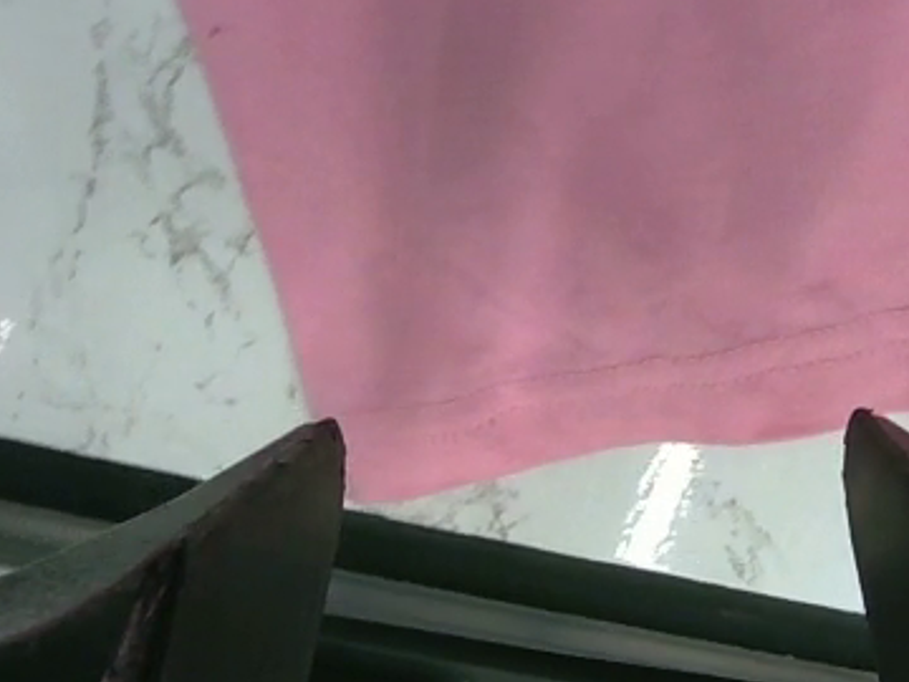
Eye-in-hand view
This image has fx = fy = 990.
[request] Is the pink t-shirt @ (700, 77) located at the right of the gripper, in this picture? Reply YES or NO.
[reply] YES
[request] How much more must the gripper move forward for its fingers to be level with the pink t-shirt @ (700, 77)? Answer in centimetres. Write numbers in words.
[reply] Five centimetres
